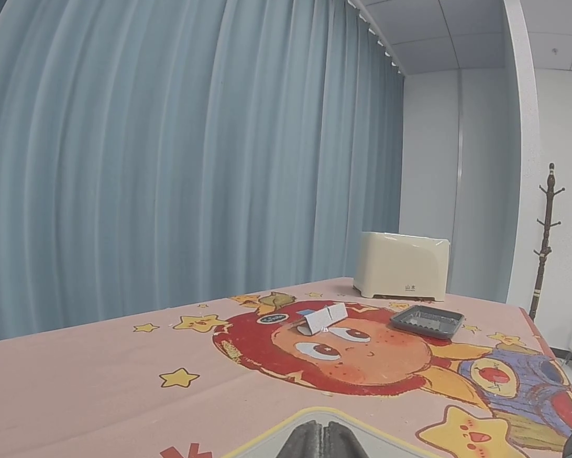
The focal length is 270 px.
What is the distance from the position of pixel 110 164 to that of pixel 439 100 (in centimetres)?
302.5

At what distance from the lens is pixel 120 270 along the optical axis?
2.714 feet

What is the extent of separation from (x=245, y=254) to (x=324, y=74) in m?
1.25

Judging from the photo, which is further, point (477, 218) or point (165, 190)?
point (477, 218)

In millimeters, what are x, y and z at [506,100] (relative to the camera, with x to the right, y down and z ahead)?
(2070, -1376, 2116)

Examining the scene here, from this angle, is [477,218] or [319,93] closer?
[319,93]

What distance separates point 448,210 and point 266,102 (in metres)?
2.10

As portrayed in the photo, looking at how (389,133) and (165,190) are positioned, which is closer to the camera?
(165,190)

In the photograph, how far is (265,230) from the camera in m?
1.37

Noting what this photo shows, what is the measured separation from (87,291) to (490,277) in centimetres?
293.0

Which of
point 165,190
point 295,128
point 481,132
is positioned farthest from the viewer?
point 481,132

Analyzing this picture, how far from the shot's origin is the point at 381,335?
36.7cm

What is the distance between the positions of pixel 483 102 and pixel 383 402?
10.399ft

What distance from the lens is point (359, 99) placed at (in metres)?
2.02

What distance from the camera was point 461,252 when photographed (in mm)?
2379

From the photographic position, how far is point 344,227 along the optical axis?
1.95 m

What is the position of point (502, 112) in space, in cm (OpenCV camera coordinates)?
(204.2, -125.3, 216.1)

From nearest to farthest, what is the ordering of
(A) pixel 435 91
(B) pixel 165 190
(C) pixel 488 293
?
(B) pixel 165 190, (C) pixel 488 293, (A) pixel 435 91

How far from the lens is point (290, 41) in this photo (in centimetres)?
140.8

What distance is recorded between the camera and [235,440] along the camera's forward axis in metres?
0.15

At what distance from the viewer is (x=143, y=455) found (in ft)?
0.40

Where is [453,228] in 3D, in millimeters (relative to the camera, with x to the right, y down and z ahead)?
(1652, -58, 2447)

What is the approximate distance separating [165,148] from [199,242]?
1.219ft
